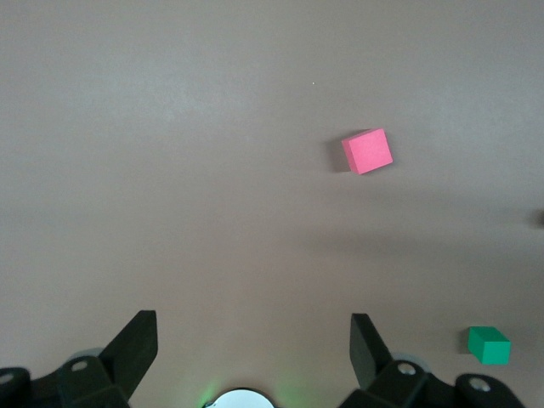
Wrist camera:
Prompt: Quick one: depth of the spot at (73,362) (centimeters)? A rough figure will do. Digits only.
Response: 10

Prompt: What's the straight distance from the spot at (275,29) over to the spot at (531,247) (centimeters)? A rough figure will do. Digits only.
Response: 63

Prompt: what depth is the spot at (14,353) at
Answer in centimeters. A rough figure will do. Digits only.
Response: 70

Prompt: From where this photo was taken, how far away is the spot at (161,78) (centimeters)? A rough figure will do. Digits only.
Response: 58

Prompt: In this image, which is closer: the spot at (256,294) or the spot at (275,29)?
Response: spot at (275,29)

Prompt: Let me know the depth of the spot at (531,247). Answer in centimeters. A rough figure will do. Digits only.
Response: 63

